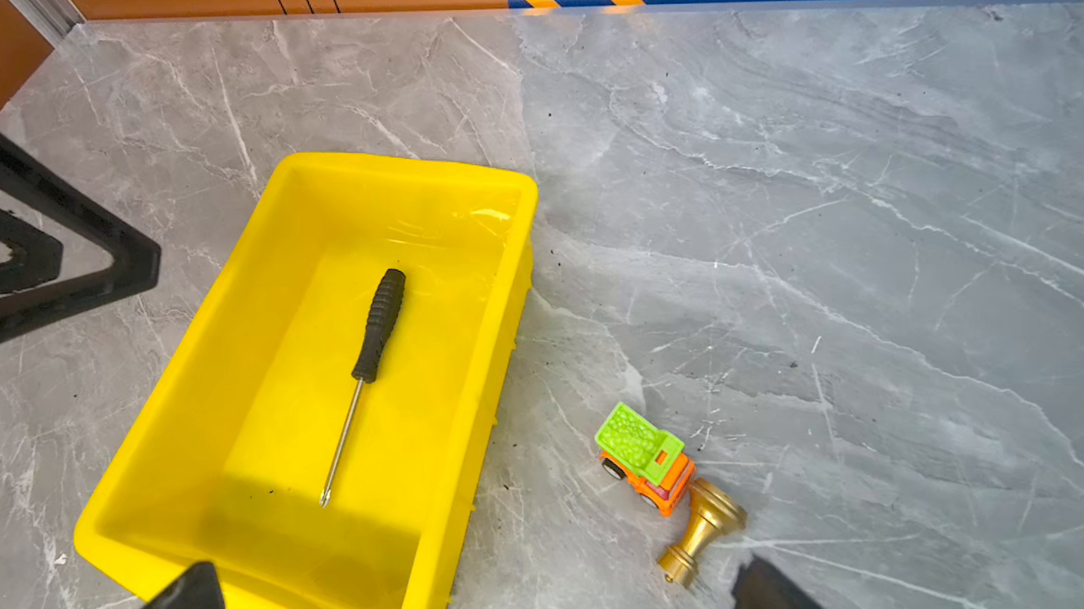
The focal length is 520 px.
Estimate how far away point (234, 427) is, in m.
0.332
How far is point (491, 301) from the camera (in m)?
0.270
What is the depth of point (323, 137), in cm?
47.4
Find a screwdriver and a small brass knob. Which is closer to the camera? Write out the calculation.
Screwdriver: pixel (390, 291), depth ≈ 35.1 cm
Small brass knob: pixel (719, 519), depth ≈ 24.7 cm
Compare the depths: 24.7 < 35.1
Answer: small brass knob
